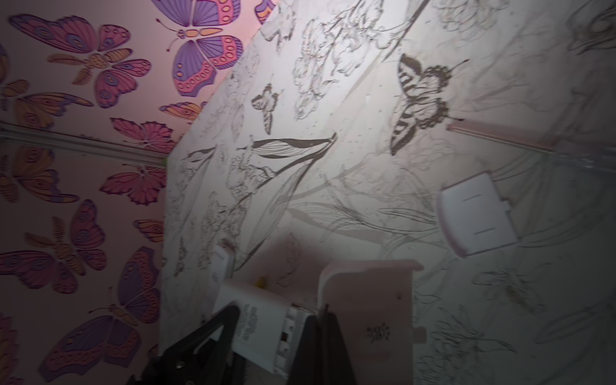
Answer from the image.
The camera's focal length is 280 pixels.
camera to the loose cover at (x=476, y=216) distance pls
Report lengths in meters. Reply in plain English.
I'd say 0.195m.
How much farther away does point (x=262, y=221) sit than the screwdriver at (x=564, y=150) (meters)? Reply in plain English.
That's about 0.250m.
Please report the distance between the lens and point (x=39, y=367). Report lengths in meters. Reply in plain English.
About 0.620m from the camera.
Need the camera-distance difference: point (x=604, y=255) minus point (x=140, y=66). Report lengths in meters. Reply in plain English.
About -0.435m.
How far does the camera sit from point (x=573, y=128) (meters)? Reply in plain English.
I'd estimate 0.160m.
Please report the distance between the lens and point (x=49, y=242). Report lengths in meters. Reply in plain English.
0.685m or so.
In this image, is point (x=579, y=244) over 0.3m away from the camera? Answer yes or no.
No.
